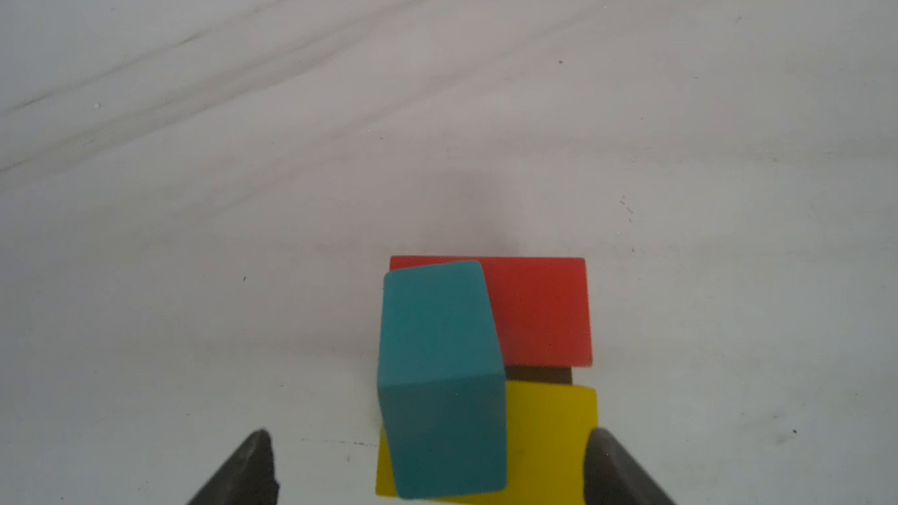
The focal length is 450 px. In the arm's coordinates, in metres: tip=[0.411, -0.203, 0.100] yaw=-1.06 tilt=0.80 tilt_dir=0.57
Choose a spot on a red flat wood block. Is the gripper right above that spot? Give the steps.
Red flat wood block: pixel (547, 310)
Spot straight below the gripper: (431, 447)
Gap right in the picture ≈ 0.034 m
Gap up in the picture ≈ 0.032 m
Picture right, in the arm's axes = (cos(yaw), sin(yaw)) = (cos(-1.06), sin(-1.06)) = (0.489, -0.872)
Picture up, in the arm's axes = (-sin(yaw), cos(yaw)) = (0.872, 0.489)
Move = gap right × picture right + gap up × picture up = 0.034 × (0.489, -0.872) + 0.032 × (0.872, 0.489) = (0.045, -0.014) m
Target = tip + move = (0.411, -0.203) + (0.045, -0.014) = (0.456, -0.217) m
Distance to move = √(0.045² + (-0.014)²) = 0.047 m
Lined up (within 0.02 m)? 0.047 ≥ 0.02, so no
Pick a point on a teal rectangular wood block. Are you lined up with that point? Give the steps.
Teal rectangular wood block: pixel (441, 378)
Spot straight below the gripper: (431, 447)
Gap right in the picture ≈ 0.003 m
Gap up in the picture ≈ 0.016 m
Picture right, in the arm's axes = (cos(yaw), sin(yaw)) = (cos(-1.06), sin(-1.06)) = (0.489, -0.872)
Picture up, in the arm's axes = (-sin(yaw), cos(yaw)) = (0.872, 0.489)
Move = gap right × picture right + gap up × picture up = 0.003 × (0.489, -0.872) + 0.016 × (0.872, 0.489) = (0.015, 0.005) m
Target = tip + move = (0.411, -0.203) + (0.015, 0.005) = (0.426, -0.198) m
Distance to move = √(0.015² + 0.005²) = 0.016 m
Lined up (within 0.02 m)? 0.016 < 0.02, so yes
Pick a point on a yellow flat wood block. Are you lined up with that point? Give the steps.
Yellow flat wood block: pixel (554, 447)
Spot straight below the gripper: (431, 447)
Gap right in the picture ≈ 0.033 m
Gap up in the picture ≈ -0.002 m
Picture right, in the arm's axes = (cos(yaw), sin(yaw)) = (cos(-1.06), sin(-1.06)) = (0.489, -0.872)
Picture up, in the arm's axes = (-sin(yaw), cos(yaw)) = (0.872, 0.489)
Move = gap right × picture right + gap up × picture up = 0.033 × (0.489, -0.872) + (-0.002) × (0.872, 0.489) = (0.014, -0.030) m
Target = tip + move = (0.411, -0.203) + (0.014, -0.030) = (0.425, -0.233) m
Distance to move = √(0.014² + (-0.030)²) = 0.033 m
Lined up (within 0.02 m)? 0.033 ≥ 0.02, so no
